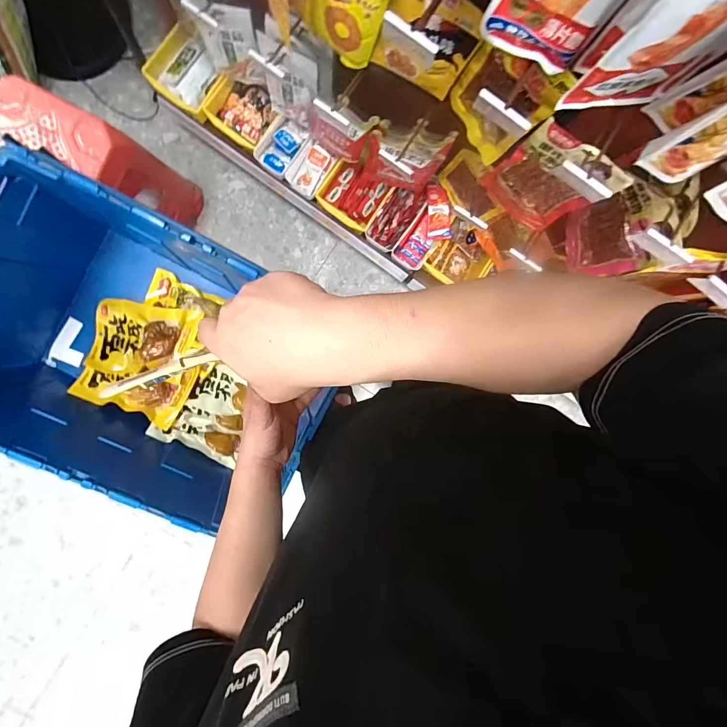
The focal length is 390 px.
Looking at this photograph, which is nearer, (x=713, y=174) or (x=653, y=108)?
(x=653, y=108)

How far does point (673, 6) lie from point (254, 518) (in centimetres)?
68.3

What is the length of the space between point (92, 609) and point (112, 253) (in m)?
1.277

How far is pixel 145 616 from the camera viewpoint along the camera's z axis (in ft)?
4.549

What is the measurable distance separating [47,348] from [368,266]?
0.951 meters

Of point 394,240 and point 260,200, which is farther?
point 260,200

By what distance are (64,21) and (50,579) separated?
6.023 feet

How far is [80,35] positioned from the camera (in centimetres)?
122.3

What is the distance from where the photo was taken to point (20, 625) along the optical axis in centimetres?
131.8

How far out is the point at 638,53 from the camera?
1.549ft

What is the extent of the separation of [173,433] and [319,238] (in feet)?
2.770

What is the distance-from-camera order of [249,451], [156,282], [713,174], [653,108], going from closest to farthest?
[249,451], [653,108], [713,174], [156,282]

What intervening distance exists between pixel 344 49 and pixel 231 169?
0.698 metres

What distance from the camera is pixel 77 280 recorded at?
81.2cm

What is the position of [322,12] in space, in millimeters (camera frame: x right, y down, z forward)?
(-77, -639, 687)

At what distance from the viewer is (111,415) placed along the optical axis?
2.547 feet

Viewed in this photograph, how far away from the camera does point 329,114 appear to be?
31.13 inches

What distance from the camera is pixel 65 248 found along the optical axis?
74.8 centimetres

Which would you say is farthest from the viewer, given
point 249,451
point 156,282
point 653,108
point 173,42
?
point 173,42

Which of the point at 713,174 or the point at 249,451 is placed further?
the point at 713,174

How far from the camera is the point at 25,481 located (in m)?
1.274

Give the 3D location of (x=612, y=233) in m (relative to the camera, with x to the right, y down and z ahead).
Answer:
(0.461, -0.245, 0.741)

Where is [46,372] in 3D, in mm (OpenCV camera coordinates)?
(-678, 17, 798)
